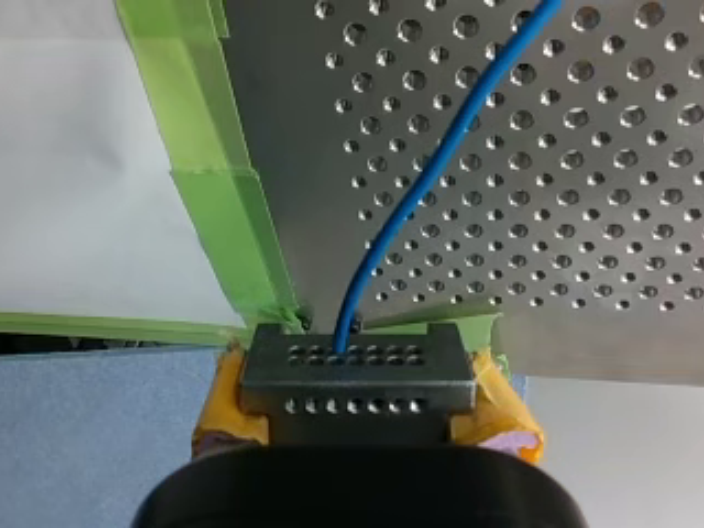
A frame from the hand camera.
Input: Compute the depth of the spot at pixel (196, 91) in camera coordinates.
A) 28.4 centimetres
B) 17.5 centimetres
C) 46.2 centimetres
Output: A) 28.4 centimetres
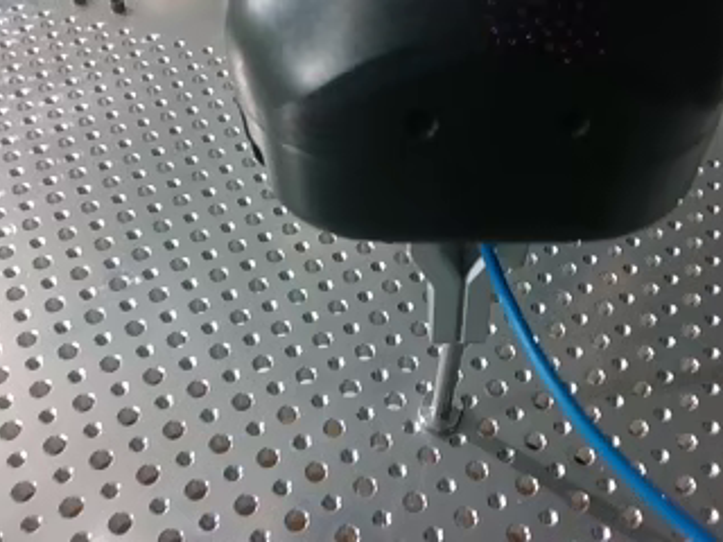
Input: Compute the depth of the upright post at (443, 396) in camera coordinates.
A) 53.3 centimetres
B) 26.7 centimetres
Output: B) 26.7 centimetres
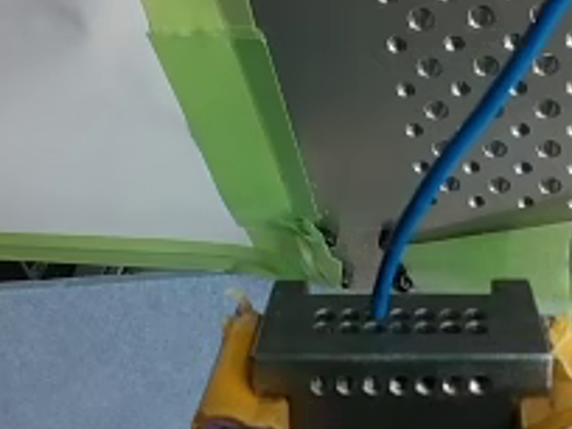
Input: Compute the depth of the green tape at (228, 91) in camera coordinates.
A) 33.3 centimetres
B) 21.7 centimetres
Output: A) 33.3 centimetres
